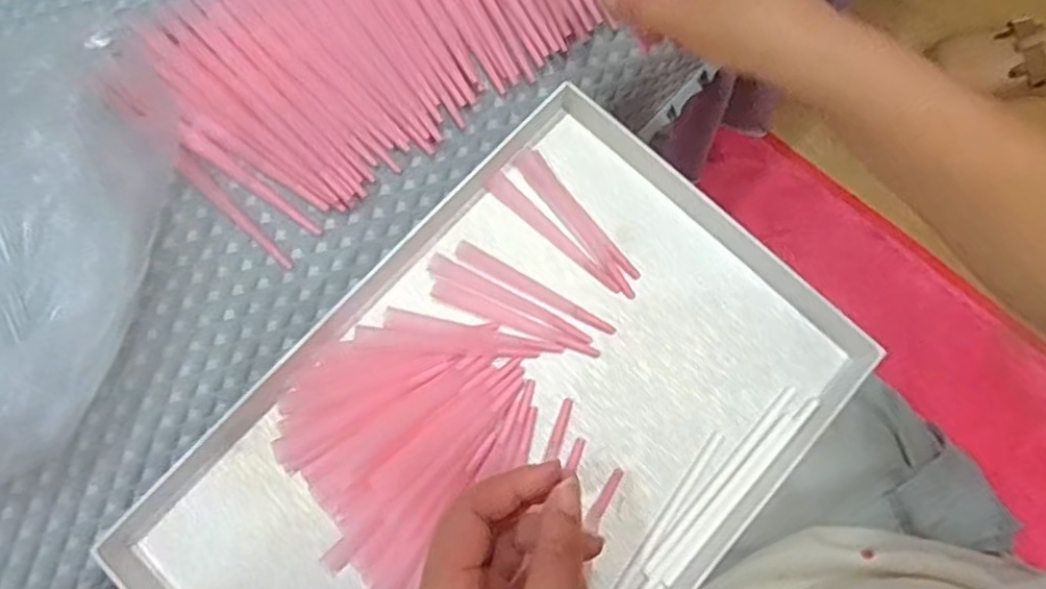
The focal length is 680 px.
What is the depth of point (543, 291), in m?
0.42
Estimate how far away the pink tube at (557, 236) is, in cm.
42.8
